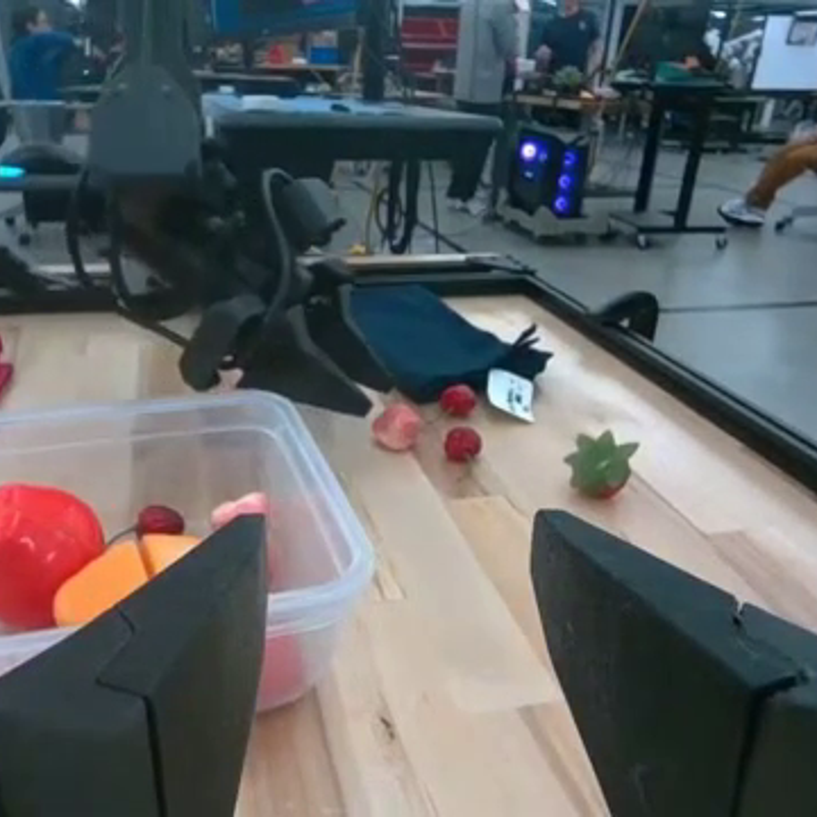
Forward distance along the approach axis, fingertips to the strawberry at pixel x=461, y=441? approximately 13.0 inches
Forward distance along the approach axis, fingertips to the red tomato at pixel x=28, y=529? approximately 6.5 inches
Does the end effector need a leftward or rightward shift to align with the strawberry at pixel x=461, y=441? right
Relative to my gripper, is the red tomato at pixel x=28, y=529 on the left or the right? left
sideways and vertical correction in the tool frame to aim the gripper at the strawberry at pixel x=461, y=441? 2.8 inches to the right; 4.9 inches down
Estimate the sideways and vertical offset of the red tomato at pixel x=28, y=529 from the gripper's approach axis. 5.3 inches to the left; 3.7 inches down
